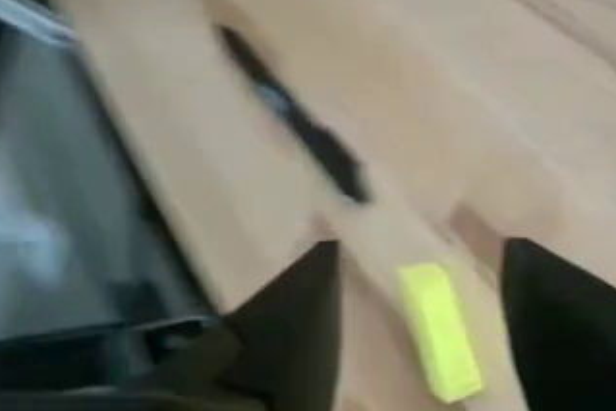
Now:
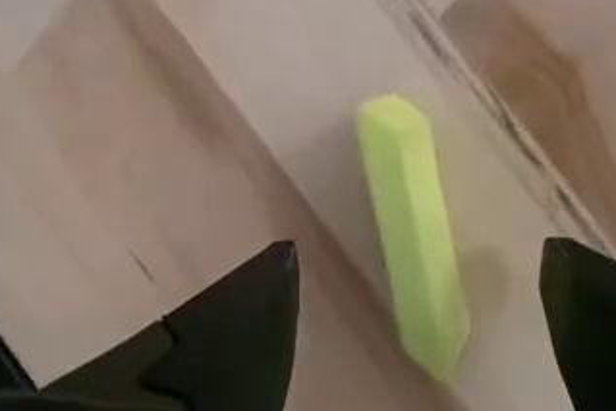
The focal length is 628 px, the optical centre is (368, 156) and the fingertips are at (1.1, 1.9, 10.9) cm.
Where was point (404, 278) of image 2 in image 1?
[427, 349]
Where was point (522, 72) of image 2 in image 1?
[485, 245]
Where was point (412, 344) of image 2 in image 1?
[433, 383]
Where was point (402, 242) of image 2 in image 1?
[425, 331]
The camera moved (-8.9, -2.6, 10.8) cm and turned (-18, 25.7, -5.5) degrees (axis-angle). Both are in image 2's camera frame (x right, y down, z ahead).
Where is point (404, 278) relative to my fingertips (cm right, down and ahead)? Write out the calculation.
Match in image 1: (427, 349)
Lens distortion: small
Corrected for the turn = (427, 349) rotated by (18, -25.7, 5.5) degrees = (127, 139)
Shift in x = 127 - 404 = -277 px
Pixels from centre = 127 - 368 = -241 px
Depth = (focal length × move right - pixels from centre × move ahead) / shift = (628 × (-8.9) - (-241) × 10.8) / (-277) = (-5589.2 - (-2602.8)) / (-277) = -2986.4 / (-277) = 10.8 cm
Right of the camera = (x - centre x) × depth / focal length = (404 - 368) × 10.8 / 628 = 0.6 cm
Down from the camera = (y - centre y) × depth / focal length = (278 - 156) × 10.8 / 628 = 2.1 cm
Offset = (right, down, depth) - fingertips = (0.6, 2.1, 10.8) - (1.1, 1.9, 10.9) = (-0.5, 0.2, -0.1) cm
Would closing now pinch that exact spot? yes
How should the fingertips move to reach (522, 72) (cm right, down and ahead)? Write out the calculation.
Match in image 1: (485, 245)
Lens distortion: small
Corrected for the turn = (485, 245) rotated by (18, -25.7, 5.5) degrees = (196, 40)
Shift in x = 196 - 522 = -326 px
Pixels from centre = 196 - 368 = -172 px
Depth = (focal length × move right - pixels from centre × move ahead) / shift = (628 × (-8.9) - (-172) × 10.8) / (-326) = (-5589.2 - (-1857.6)) / (-326) = -3731.6 / (-326) = 11.4 cm
Right of the camera = (x - centre x) × depth / focal length = (522 - 368) × 11.4 / 628 = 2.8 cm
Down from the camera = (y - centre y) × depth / focal length = (72 - 156) × 11.4 / 628 = -1.5 cm
Offset = (right, down, depth) - fingertips = (2.8, -1.5, 11.4) - (1.1, 1.9, 10.9) = (1.7, -3.4, 0.5) cm
Would closing now pinch that exact spot? no
